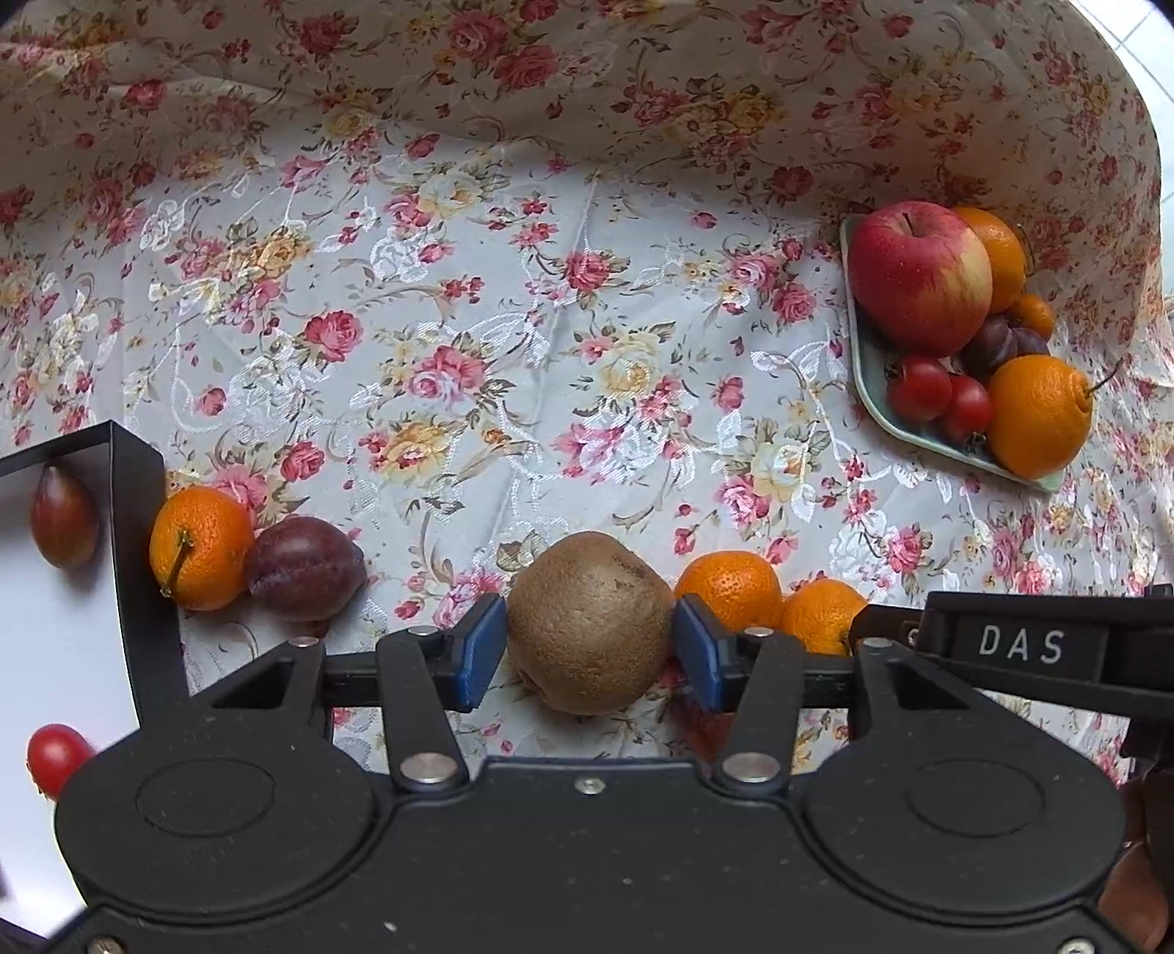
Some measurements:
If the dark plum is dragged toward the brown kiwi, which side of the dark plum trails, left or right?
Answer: Left.
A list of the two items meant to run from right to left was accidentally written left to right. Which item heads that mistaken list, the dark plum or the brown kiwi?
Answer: The dark plum.
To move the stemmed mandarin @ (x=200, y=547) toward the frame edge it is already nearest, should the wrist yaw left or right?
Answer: Right.
